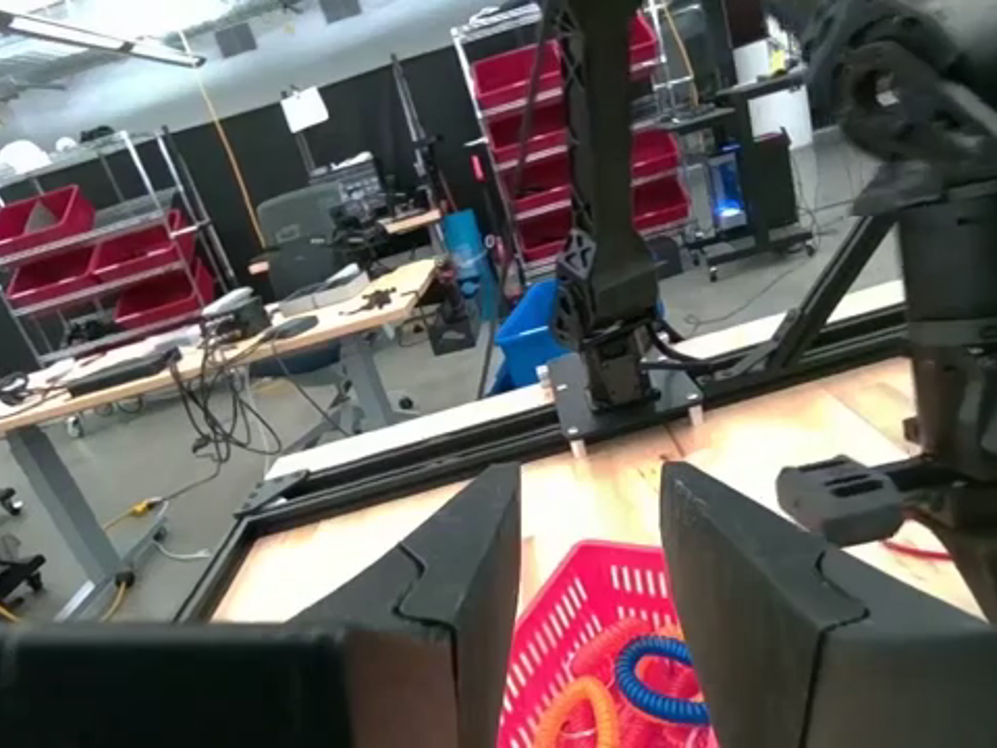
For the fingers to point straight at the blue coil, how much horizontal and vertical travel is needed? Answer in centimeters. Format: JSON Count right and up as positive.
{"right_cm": 5.3, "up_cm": -17.6}
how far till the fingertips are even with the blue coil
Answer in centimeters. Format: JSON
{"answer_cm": 12.4}
